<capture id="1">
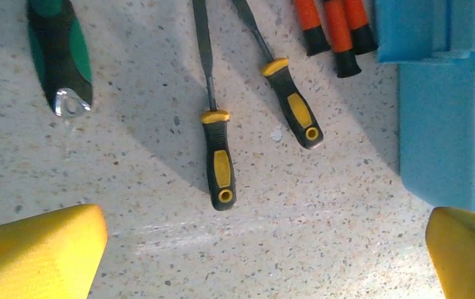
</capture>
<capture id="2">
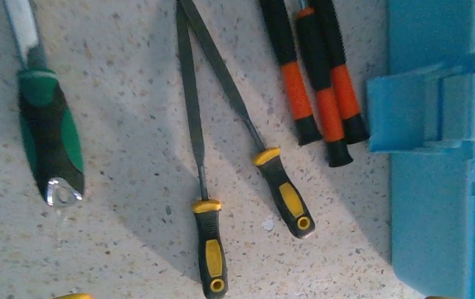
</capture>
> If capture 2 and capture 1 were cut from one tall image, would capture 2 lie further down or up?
Up
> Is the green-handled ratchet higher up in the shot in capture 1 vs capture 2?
Yes
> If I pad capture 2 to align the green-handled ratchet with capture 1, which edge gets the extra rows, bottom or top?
Bottom
